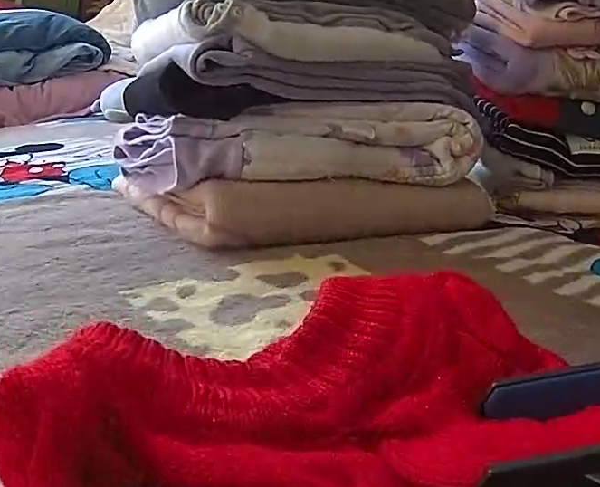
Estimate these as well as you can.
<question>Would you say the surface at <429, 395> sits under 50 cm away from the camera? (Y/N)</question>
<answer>Y</answer>
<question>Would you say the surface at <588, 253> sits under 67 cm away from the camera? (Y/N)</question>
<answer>Y</answer>
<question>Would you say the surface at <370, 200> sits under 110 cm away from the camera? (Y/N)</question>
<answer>Y</answer>
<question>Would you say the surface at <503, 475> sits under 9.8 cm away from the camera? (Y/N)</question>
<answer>N</answer>
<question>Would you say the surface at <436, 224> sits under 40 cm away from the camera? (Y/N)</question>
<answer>N</answer>
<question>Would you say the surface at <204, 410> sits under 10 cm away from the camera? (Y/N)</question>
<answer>N</answer>
